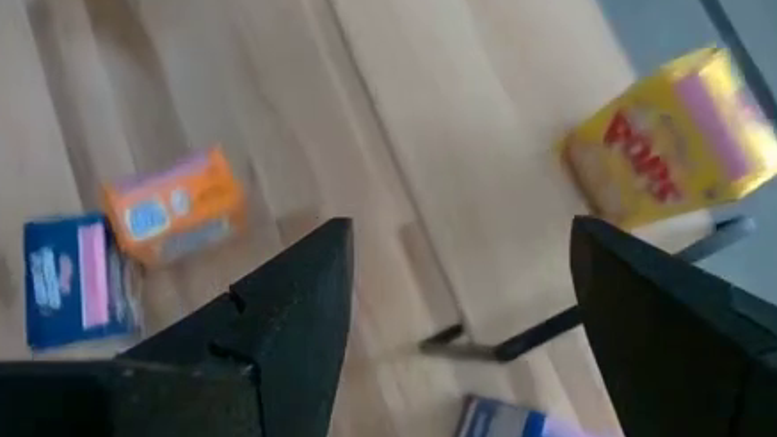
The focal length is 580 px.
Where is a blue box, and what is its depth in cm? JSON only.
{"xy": [80, 308], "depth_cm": 31.3}
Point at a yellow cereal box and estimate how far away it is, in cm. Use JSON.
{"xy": [678, 150], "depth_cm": 29.6}
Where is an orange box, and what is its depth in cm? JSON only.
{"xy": [176, 208], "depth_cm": 34.2}
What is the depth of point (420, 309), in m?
0.49
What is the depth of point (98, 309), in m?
0.32
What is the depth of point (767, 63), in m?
1.86
